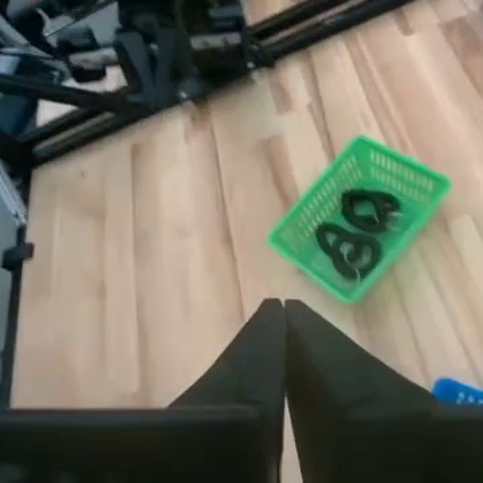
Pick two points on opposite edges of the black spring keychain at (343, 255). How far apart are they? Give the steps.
True span ~ 4.4 cm
Edges: (338, 271), (352, 233)
Span in the image = sqrt((352 - 338)**2 + (271 - 233)**2) = 40 px
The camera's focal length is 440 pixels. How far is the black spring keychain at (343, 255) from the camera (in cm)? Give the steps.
Distance from the camera = focal length * true span / span in the image = 440 * 4.4 / 40 = 48.4 cm
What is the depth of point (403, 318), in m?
0.42
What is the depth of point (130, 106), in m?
0.67
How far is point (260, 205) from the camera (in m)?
0.54
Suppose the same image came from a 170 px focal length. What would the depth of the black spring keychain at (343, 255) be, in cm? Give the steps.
Distance from the camera = focal length * true span / span in the image = 170 * 4.4 / 40 = 18.7 cm
